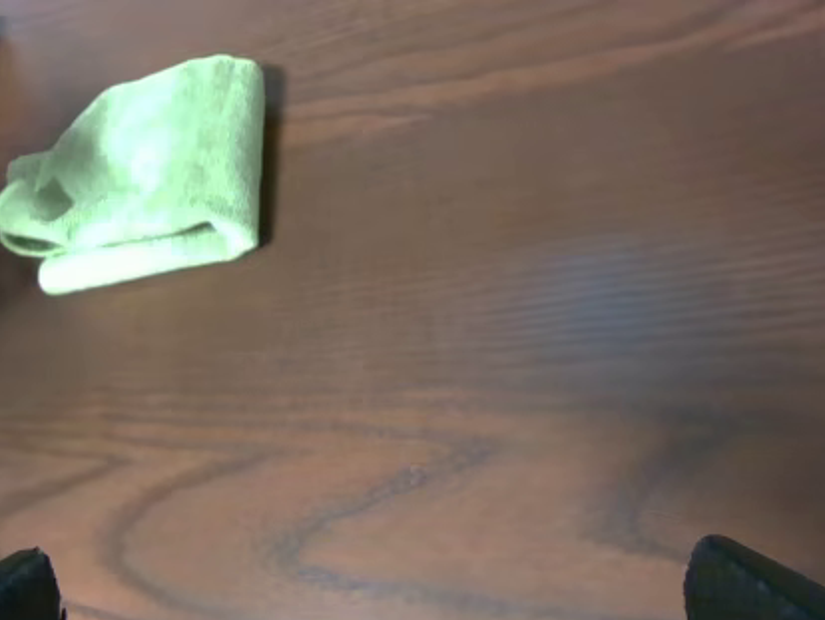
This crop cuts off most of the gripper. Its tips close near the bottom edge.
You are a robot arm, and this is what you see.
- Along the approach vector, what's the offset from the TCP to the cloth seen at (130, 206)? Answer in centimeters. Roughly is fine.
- Around 27 cm forward.
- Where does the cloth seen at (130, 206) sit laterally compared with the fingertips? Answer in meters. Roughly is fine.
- 0.12 m to the left, approximately.
